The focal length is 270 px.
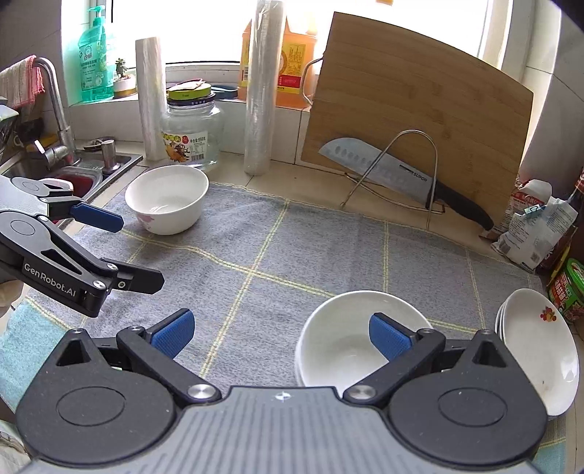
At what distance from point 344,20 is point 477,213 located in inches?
13.83

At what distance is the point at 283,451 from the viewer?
35mm

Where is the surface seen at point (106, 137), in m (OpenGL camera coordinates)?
(-0.449, 0.289, -0.544)

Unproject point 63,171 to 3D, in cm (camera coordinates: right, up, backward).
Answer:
(-49.8, 17.9, -44.9)

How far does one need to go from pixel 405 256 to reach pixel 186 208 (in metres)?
0.29

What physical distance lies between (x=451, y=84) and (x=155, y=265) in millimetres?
474

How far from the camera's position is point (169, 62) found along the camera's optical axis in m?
0.53

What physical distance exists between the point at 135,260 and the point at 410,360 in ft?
1.03

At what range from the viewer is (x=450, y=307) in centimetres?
28.9

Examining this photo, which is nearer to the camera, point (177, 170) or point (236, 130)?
point (177, 170)

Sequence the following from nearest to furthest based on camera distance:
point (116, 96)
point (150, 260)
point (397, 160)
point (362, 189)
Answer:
point (150, 260) < point (397, 160) < point (362, 189) < point (116, 96)

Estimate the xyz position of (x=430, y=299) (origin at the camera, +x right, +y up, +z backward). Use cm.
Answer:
(18.1, -6.0, -29.5)

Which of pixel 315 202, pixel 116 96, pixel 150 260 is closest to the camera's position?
pixel 150 260

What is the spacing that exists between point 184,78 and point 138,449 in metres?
0.70

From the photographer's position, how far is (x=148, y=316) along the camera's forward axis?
0.24 metres

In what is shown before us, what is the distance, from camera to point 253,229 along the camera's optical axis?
35.2 cm

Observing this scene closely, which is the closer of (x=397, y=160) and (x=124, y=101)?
(x=397, y=160)

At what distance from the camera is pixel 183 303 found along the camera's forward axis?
26.2 cm

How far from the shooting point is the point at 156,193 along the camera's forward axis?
34.9 cm

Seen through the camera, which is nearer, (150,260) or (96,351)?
(96,351)

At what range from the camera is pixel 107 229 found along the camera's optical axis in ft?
0.74

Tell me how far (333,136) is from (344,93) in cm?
6.8

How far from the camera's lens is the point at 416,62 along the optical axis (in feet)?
0.94
